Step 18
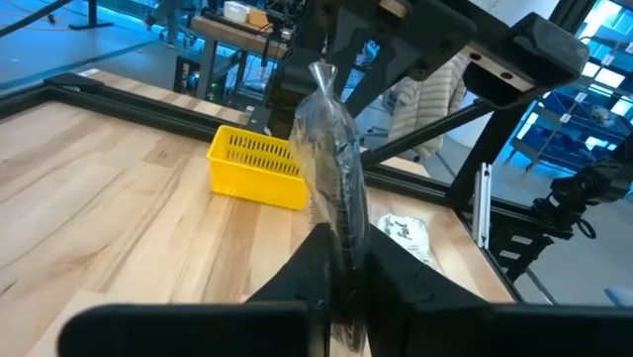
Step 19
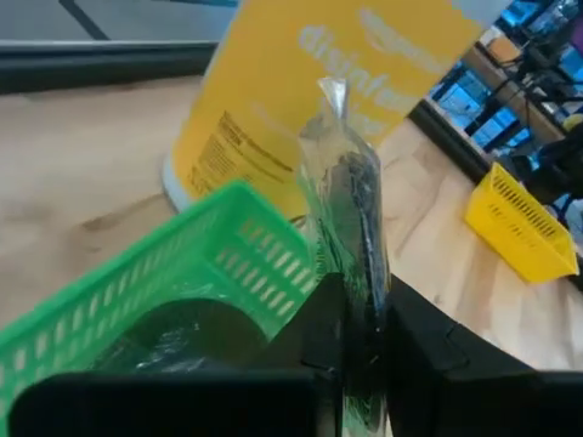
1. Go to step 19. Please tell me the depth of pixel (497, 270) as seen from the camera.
46.1 centimetres
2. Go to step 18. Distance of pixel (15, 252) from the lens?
27.1 centimetres
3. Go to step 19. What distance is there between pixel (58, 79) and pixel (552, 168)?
59.5 centimetres
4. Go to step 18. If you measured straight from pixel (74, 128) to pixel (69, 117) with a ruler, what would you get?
3.8 centimetres
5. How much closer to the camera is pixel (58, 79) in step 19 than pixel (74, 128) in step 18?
19.4 centimetres
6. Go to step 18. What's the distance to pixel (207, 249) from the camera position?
34.4 centimetres
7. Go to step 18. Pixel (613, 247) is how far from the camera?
298.6 centimetres
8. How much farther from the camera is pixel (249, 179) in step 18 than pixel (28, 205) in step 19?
20.9 centimetres
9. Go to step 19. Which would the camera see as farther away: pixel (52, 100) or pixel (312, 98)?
pixel (52, 100)
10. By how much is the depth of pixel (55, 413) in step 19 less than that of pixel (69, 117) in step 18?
44.1 centimetres
